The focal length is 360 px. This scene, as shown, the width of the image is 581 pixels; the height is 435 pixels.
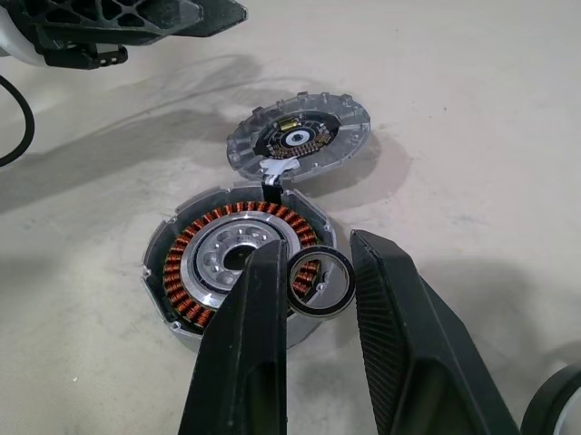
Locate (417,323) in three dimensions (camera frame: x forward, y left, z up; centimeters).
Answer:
(6.4, -2.3, -1.9)

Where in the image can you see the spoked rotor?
(320,283)

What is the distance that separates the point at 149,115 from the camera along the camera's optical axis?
330 mm

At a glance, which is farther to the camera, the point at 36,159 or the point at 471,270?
the point at 36,159

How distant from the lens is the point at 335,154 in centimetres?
20.6

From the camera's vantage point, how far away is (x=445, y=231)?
0.656 ft

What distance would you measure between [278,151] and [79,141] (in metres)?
0.200

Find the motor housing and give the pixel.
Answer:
(238,265)

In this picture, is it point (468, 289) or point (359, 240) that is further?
point (468, 289)

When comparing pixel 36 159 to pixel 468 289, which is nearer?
pixel 468 289

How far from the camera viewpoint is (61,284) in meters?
0.211

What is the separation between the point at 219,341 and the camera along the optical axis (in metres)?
0.066

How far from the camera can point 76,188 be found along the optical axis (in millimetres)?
271

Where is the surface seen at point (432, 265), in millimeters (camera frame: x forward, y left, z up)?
(185, -75, -25)

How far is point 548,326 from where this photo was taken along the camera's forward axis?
15.0 cm

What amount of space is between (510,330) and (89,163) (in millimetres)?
306

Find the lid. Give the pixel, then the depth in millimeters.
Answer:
(300, 140), 232 millimeters

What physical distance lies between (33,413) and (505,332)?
214mm

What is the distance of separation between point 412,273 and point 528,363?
0.107 metres

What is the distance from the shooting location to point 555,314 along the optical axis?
15.3 centimetres
